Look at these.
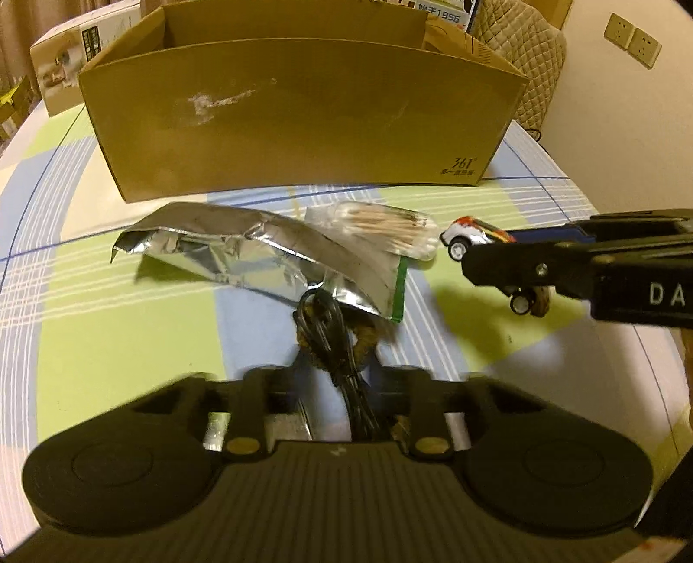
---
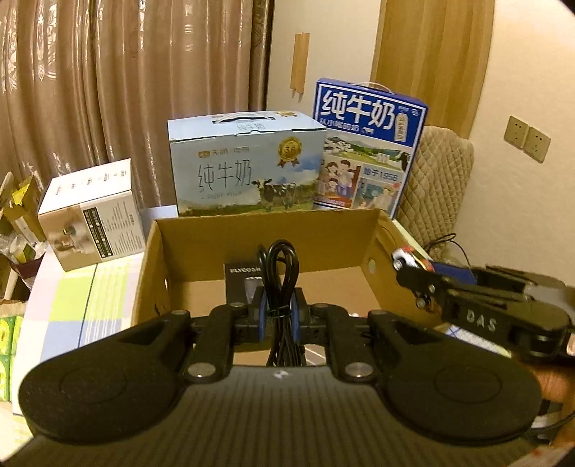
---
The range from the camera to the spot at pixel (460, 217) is 853 mm.
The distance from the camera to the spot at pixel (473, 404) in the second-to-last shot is 77 mm.
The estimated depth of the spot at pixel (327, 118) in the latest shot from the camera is 489 mm.
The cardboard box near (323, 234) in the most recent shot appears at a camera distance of 395 mm.
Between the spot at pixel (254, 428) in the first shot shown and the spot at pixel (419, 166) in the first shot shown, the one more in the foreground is the spot at pixel (254, 428) in the first shot shown.
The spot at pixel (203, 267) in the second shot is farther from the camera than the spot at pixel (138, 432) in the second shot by 354 mm.
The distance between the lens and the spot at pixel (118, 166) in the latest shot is 421 mm.
